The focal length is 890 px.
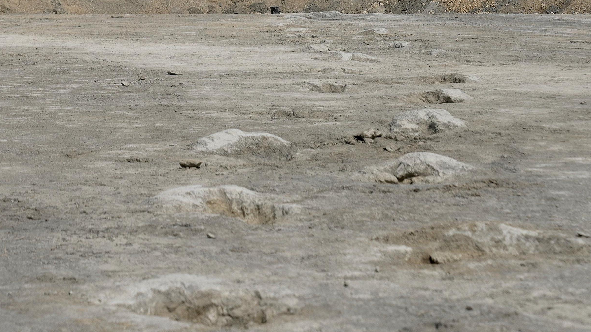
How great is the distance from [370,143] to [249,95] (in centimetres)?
275

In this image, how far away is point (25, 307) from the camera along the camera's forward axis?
10.3ft

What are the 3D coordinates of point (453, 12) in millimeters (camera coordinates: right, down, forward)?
(6050, -5918, 33753)

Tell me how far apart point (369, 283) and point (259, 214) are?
1.26 meters

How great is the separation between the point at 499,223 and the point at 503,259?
39 centimetres

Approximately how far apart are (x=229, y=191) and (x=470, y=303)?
186 centimetres

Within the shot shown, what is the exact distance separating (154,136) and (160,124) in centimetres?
51

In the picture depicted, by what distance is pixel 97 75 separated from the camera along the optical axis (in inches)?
416

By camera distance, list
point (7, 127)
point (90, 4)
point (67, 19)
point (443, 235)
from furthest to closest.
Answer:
point (90, 4) > point (67, 19) > point (7, 127) > point (443, 235)

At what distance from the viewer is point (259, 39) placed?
16.9m

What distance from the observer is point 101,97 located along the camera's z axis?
28.5ft

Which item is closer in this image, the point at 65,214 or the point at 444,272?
the point at 444,272

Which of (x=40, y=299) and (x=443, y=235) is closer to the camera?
(x=40, y=299)

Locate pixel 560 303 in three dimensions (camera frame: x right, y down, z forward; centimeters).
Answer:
(92, 48, 304)

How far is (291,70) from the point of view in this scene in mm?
11025

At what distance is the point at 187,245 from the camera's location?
3.87 metres

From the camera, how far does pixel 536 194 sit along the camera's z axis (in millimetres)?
4670

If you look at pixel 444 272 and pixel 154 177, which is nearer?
pixel 444 272

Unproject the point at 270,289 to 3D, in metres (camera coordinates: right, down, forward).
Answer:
(-0.09, 0.45, 3.27)

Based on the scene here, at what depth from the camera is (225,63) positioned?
12084mm

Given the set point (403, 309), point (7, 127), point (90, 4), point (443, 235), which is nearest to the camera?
point (403, 309)

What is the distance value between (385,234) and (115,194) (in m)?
1.61

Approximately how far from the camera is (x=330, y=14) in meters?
27.9
